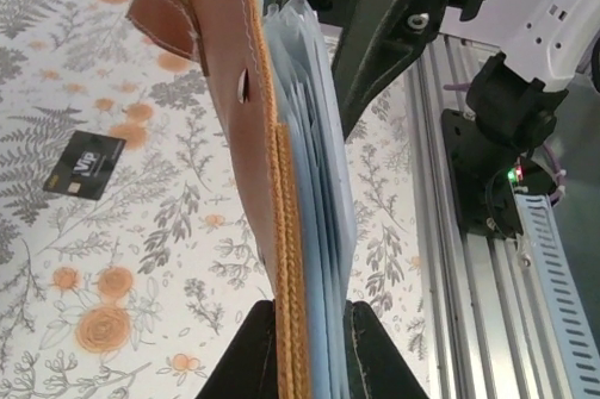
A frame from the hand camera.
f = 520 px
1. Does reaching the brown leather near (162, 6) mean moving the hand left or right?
Left!
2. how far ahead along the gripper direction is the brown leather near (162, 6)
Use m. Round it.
0.06 meters more.
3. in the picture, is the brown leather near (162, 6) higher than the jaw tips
Yes.
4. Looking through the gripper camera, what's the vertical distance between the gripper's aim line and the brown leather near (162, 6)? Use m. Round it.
Just 0.05 meters up.
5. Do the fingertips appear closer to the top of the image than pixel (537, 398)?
Yes.
